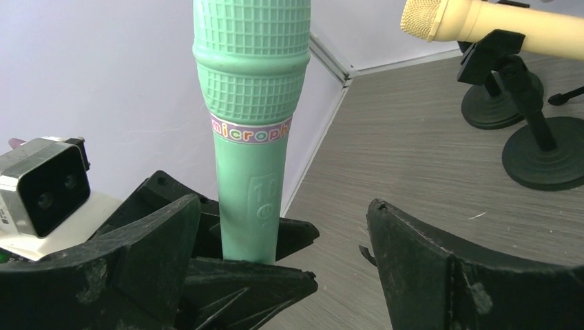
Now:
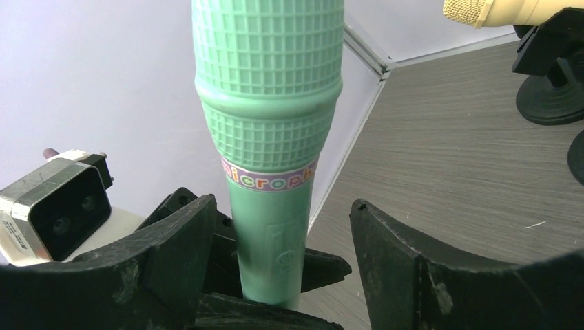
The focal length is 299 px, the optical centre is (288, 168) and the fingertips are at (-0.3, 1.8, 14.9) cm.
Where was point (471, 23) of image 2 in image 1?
[423, 37]
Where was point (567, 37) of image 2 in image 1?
[497, 53]
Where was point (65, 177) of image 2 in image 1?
[50, 153]
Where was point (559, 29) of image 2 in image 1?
[492, 47]
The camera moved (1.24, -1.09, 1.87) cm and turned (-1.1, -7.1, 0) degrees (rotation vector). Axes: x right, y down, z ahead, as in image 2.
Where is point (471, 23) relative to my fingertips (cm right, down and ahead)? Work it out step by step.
Same point in image 1: (423, 37)
Lens distortion: small
Without the rotation = (423, 37) rotated by (1.1, 7.1, 0) degrees = (472, 21)
Disparity in y = 21 - 23 = -2 px, too small to triangulate
Estimated depth ≈ 24.7 cm
Right of the camera ≈ 15.4 cm
Down from the camera ≈ -12.2 cm
Offset = (right, down, depth) - fingertips = (15.4, -12.2, 24.7) - (-0.3, 1.8, 14.9) = (15.7, -14.0, 9.8) cm
Would closing now pinch that exact spot? no
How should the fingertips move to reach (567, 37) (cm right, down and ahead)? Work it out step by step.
Same point in image 1: (497, 53)
Lens distortion: small
Without the rotation = (497, 53) rotated by (1.1, 7.1, 0) degrees = (560, 34)
Disparity in x = 560 - 567 = -7 px, too small to triangulate
Estimated depth ≈ 23.3 cm
Right of the camera ≈ 22.0 cm
Down from the camera ≈ -10.4 cm
Offset = (right, down, depth) - fingertips = (22.0, -10.4, 23.3) - (-0.3, 1.8, 14.9) = (22.3, -12.2, 8.4) cm
Would closing now pinch that exact spot? no
